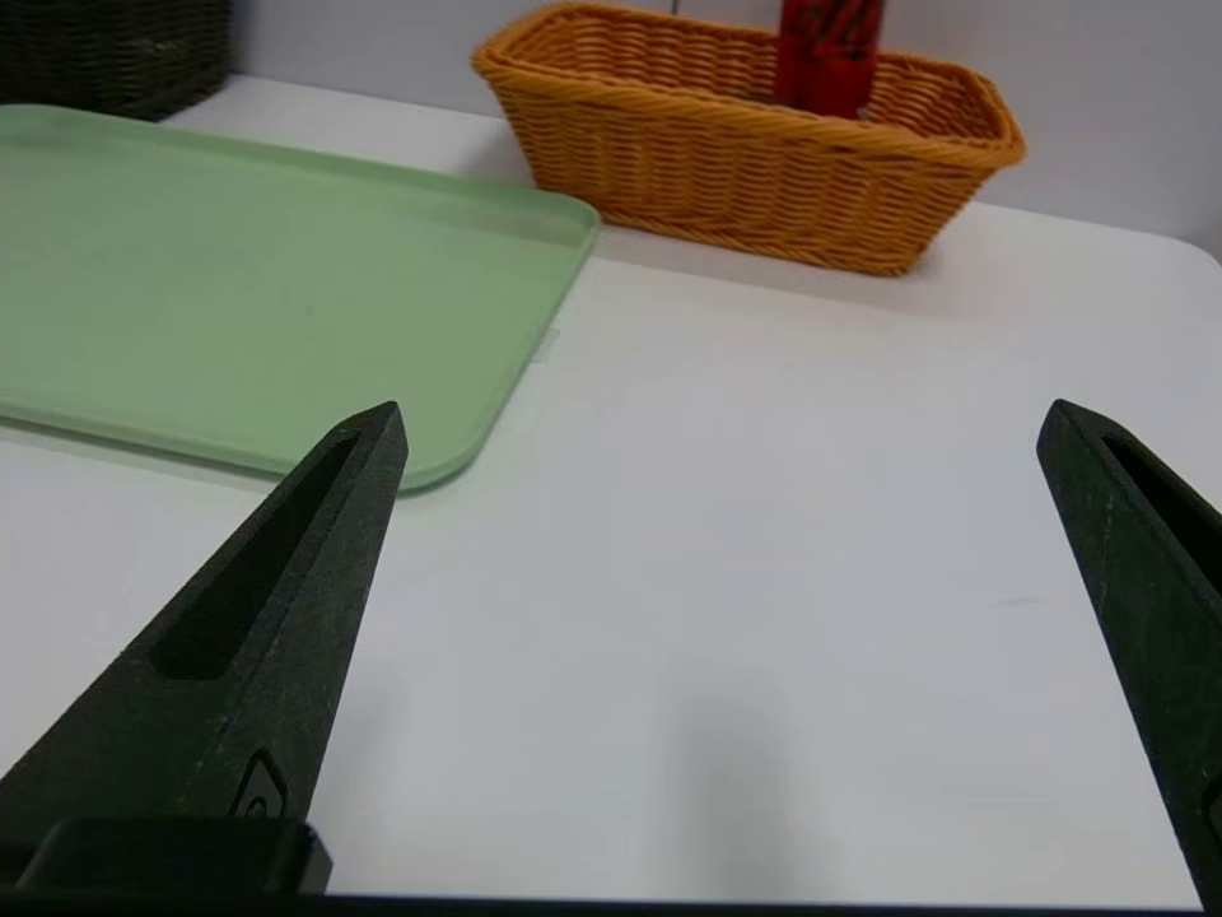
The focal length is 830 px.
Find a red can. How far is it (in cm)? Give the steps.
Pixel: (820, 61)
Edge pixels: (779, 49), (874, 60)
Apparent size = sqrt((874 - 779)**2 + (60 - 49)**2) = 96 px
Physical size ~ 5.1 cm
Distance = focal length * physical size / apparent size = 830 * 5.1 / 96 = 44.1 cm
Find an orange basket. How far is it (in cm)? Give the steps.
Pixel: (644, 157)
Edge pixels: (499, 99), (985, 180)
Apparent size = sqrt((985 - 499)**2 + (180 - 99)**2) = 493 px
Physical size ~ 25.1 cm
Distance = focal length * physical size / apparent size = 830 * 25.1 / 493 = 42.3 cm
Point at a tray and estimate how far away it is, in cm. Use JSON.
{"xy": [112, 278], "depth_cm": 37.0}
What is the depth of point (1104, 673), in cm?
25.5
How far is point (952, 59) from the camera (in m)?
0.55
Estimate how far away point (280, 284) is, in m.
0.39
